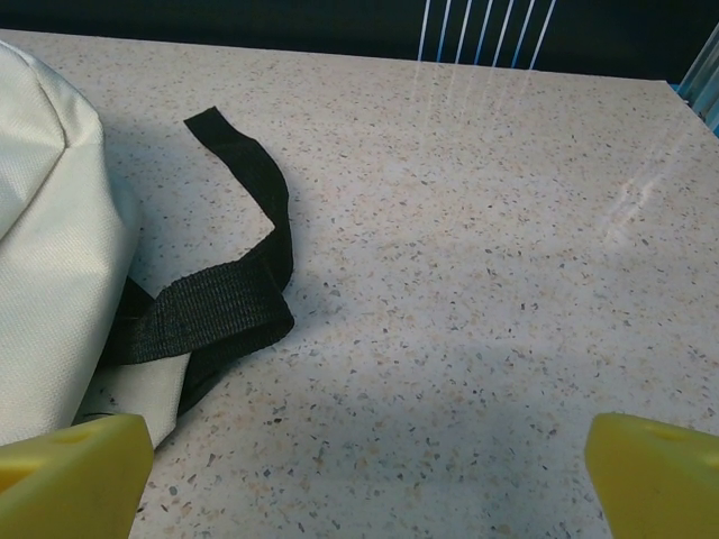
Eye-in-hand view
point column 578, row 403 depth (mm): 189
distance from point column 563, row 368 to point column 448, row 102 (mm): 244
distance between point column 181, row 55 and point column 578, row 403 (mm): 404
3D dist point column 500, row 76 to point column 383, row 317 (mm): 295
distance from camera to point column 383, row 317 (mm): 212
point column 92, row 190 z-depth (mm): 167
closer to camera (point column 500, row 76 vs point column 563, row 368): point column 563, row 368
